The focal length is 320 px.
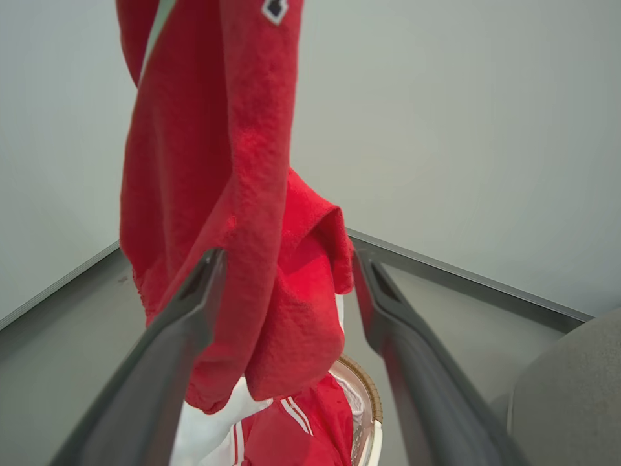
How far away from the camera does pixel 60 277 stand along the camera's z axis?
20.86 inches

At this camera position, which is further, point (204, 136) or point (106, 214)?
point (106, 214)

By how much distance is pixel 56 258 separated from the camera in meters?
0.51

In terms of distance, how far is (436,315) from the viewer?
66.9 centimetres

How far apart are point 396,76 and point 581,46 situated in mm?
234

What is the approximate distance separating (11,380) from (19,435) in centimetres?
10.4

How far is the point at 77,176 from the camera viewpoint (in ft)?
1.63

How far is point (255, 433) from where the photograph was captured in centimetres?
36.2

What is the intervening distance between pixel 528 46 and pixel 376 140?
248 millimetres

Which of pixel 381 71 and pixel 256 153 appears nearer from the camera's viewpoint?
pixel 256 153

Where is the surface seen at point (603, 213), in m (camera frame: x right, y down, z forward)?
(0.453, -0.030, 0.519)

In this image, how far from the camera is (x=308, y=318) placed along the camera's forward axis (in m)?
0.13

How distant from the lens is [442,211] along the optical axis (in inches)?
24.56

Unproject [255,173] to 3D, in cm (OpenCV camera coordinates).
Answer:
(-1.6, -1.8, 9.3)

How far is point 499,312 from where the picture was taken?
69.5cm

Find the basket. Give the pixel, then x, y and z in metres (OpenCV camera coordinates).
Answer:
(371,395), at (0.072, 0.193, 0.381)

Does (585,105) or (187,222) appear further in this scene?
(585,105)

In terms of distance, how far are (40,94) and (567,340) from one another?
2.487 ft
